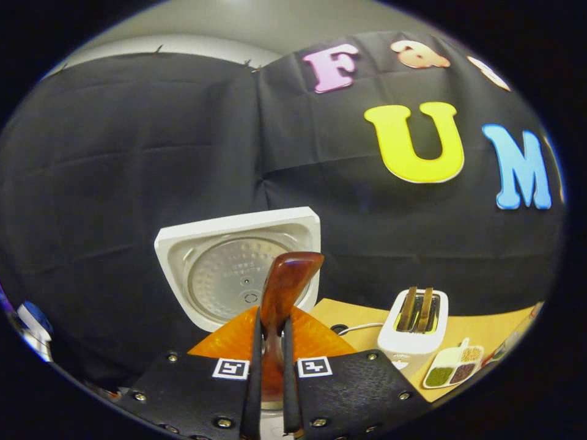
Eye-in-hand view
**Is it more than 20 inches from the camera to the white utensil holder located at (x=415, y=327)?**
No.

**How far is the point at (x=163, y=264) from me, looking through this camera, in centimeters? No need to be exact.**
20 centimeters.

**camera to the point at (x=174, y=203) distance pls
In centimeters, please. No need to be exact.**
66 centimeters.

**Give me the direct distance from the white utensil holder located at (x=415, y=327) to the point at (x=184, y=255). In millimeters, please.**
378 millimeters.

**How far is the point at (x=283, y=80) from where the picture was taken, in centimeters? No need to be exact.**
68 centimeters.

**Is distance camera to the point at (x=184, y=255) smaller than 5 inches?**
No.

